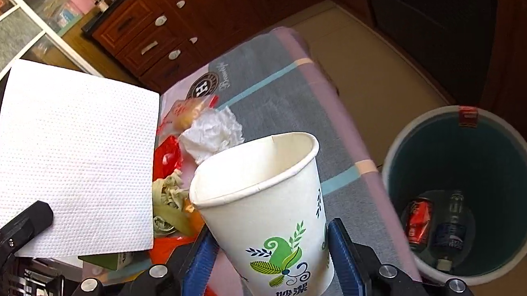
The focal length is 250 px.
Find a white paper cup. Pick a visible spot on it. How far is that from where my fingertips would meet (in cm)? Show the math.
Where the fingertips would meet: at (275, 230), depth ~ 12.9 cm
White paper cup: at (269, 209), depth ~ 9.0 cm
Forward = object depth - fingertip depth = 9.0 - 12.9 = -3.9 cm
Right of the fingertips ~ -0.3 cm
Down from the fingertips ~ -1.9 cm
Total distance = sqrt(forward**2 + right**2 + down**2) = sqrt((-3.9)**2 + (-0.3)**2 + (-1.9)**2) = 4.3 cm
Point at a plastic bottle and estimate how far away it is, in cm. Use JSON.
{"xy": [452, 225], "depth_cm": 35.3}
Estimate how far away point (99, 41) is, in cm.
103.4
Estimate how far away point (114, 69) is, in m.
1.181
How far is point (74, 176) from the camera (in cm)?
13.2
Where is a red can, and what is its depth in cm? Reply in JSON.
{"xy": [417, 221], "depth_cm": 39.2}
